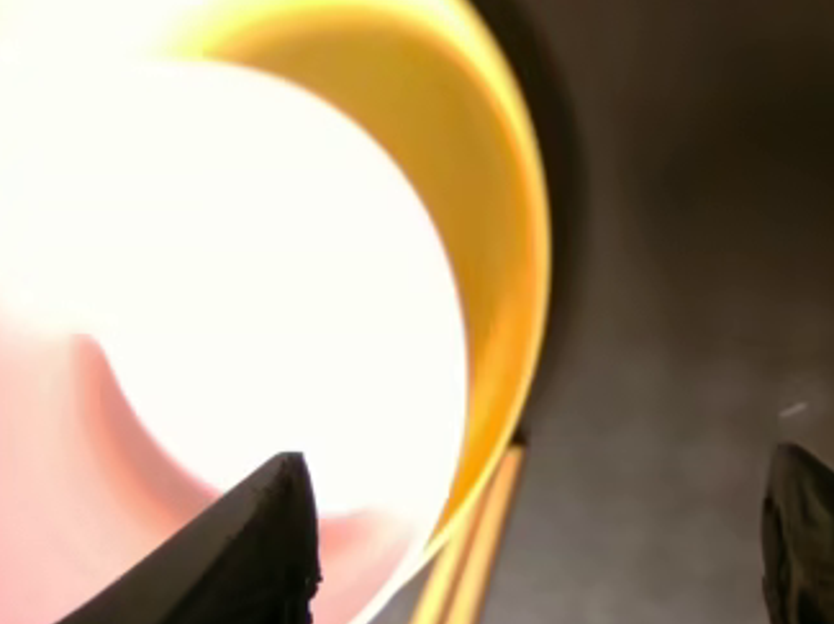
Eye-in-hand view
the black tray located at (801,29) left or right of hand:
right
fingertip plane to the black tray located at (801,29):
5.0 inches
